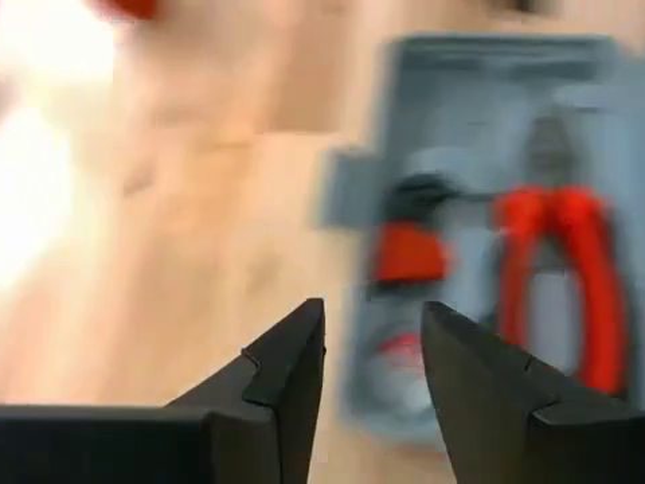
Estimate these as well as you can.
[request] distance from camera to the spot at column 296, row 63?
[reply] about 284 millimeters
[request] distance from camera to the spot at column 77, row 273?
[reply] about 267 millimeters
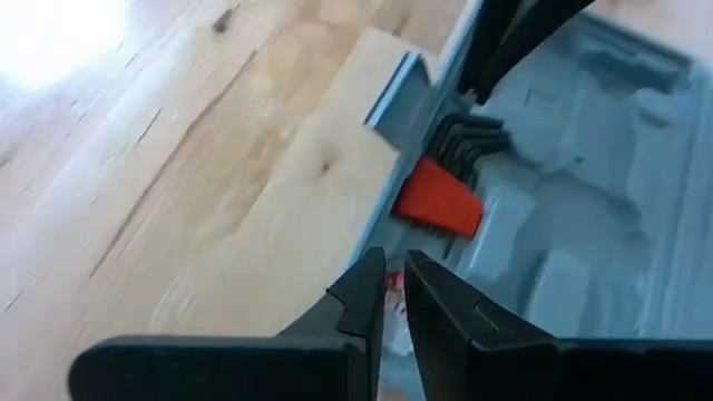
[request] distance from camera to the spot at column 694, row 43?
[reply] about 217 millimeters
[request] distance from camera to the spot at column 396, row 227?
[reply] about 170 millimeters
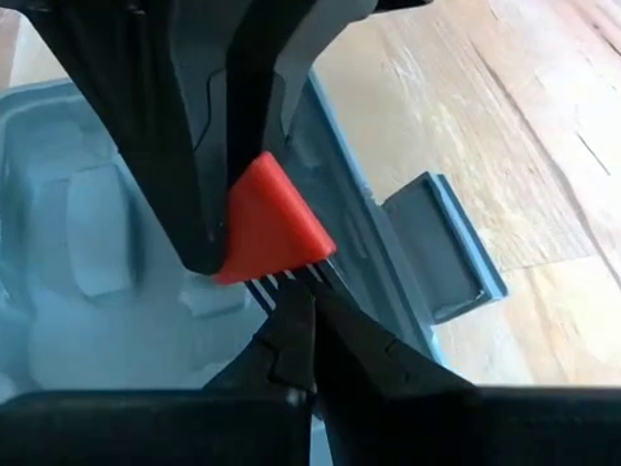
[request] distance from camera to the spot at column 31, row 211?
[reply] about 136 millimeters
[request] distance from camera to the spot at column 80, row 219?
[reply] about 134 millimeters
